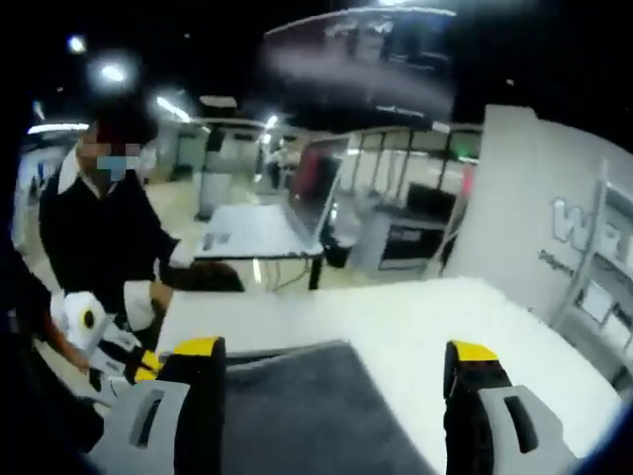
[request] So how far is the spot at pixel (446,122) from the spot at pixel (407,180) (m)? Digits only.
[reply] 3.83
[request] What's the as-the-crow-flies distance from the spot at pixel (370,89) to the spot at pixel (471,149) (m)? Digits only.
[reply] 3.38
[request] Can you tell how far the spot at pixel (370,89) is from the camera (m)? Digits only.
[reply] 0.34
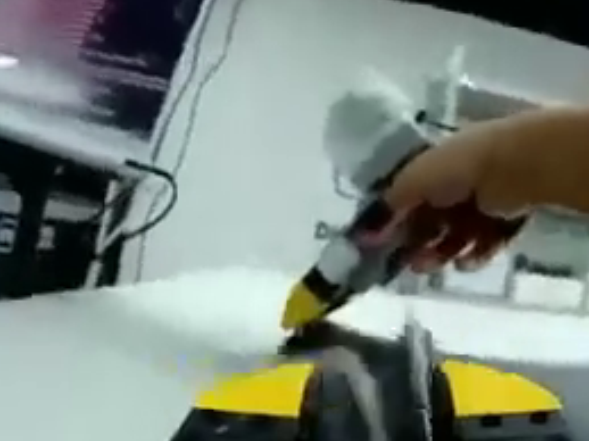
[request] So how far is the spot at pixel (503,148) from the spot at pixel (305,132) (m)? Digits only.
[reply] 2.77
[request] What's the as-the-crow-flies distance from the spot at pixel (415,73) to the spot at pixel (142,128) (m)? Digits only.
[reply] 2.87
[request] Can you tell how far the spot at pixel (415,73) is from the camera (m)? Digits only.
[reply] 3.00
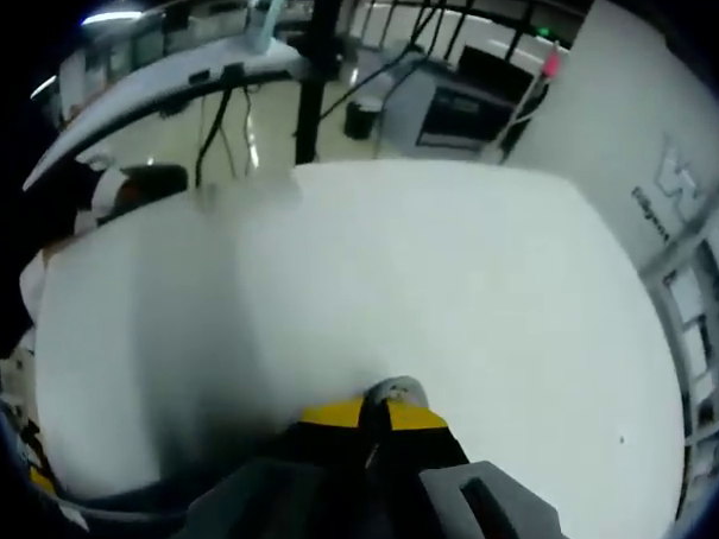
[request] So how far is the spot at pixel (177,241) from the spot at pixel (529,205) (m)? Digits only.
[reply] 0.47
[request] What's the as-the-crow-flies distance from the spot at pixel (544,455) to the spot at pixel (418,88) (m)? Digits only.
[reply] 1.98
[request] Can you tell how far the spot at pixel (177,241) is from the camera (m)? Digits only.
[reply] 0.17
